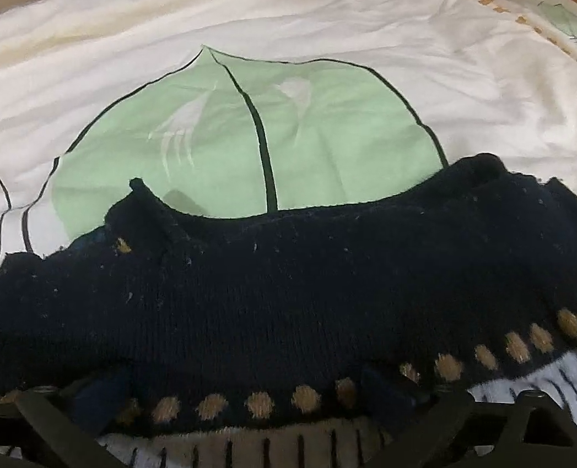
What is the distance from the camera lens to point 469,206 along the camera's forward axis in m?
0.174

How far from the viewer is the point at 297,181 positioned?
207 mm

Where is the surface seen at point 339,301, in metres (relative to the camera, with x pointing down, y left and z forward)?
(0.023, -0.018, 0.139)

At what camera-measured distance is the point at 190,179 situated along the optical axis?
208mm

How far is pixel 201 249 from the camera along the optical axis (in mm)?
157

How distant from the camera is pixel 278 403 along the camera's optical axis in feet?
0.388

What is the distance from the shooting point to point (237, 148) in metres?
0.223

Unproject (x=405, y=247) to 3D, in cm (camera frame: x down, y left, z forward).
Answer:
(0.5, -4.6, 15.6)

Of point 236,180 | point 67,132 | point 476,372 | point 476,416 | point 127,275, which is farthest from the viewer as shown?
point 67,132

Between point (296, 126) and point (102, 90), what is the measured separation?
15.9cm

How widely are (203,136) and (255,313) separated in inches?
5.26

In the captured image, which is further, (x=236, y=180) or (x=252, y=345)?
(x=236, y=180)

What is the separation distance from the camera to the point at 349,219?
0.561 feet

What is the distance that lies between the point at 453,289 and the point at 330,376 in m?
0.056

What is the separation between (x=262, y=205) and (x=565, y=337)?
0.147 meters

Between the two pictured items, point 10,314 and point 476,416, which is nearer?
point 476,416

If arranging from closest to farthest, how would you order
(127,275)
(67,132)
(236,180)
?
(127,275) < (236,180) < (67,132)

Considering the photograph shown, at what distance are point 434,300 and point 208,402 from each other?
84 mm

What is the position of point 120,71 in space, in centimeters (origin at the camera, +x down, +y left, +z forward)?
(-13.4, 13.0, 29.2)

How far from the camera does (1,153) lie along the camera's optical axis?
0.234m

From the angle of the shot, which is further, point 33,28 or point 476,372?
point 33,28

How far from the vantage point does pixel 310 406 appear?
11.9 cm
